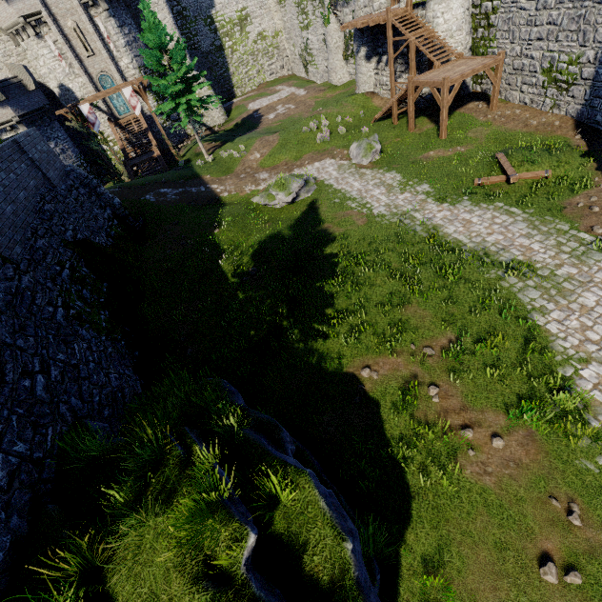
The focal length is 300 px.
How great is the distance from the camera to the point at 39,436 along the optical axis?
6.09 meters

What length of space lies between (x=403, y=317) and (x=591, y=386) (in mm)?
5022

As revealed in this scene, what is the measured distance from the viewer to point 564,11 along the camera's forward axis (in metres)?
15.0

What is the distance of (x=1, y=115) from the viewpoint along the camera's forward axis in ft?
89.9

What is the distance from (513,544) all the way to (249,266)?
12.3 metres

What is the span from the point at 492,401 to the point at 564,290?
4.79m

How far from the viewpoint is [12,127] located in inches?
1118

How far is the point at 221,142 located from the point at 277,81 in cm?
2204

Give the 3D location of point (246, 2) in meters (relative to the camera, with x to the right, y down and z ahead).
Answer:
(-7.47, -40.87, 41.83)

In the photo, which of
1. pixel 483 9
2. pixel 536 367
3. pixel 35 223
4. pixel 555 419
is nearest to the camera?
pixel 555 419

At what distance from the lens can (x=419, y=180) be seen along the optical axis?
16850mm

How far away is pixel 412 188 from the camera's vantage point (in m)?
16.6

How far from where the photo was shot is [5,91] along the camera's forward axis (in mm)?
27007

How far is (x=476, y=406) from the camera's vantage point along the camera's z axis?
26.4 feet

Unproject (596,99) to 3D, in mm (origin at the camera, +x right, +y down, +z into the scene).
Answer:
(14313, -9744, 14809)

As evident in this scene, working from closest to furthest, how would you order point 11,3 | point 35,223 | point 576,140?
point 35,223 < point 576,140 < point 11,3

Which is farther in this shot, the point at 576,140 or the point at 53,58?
the point at 53,58

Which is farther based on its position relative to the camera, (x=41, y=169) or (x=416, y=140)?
(x=416, y=140)

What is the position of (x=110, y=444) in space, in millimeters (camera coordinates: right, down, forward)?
(-3803, 2871, 6087)

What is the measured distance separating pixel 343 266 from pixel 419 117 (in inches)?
636

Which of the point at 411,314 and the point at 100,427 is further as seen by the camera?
the point at 411,314

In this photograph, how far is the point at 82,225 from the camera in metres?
13.4

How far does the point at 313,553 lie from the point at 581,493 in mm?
5913
